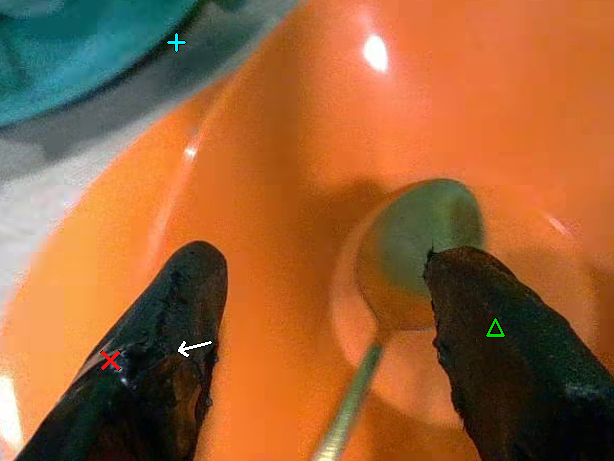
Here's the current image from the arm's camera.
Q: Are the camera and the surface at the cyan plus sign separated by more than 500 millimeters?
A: no
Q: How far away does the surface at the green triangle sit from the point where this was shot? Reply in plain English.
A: Measured from the camera, the surface at the green triangle is 71 millimeters away.
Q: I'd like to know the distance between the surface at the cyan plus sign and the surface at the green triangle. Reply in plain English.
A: Measured in 3D, the distance from the surface at the cyan plus sign to the surface at the green triangle is 222 millimeters.
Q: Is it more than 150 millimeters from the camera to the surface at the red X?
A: no
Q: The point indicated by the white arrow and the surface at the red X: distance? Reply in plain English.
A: Measured point to point, the point indicated by the white arrow and the surface at the red X are 11 millimeters apart.
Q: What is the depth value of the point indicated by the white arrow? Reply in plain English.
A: The point indicated by the white arrow sits 67 millimeters from the camera.
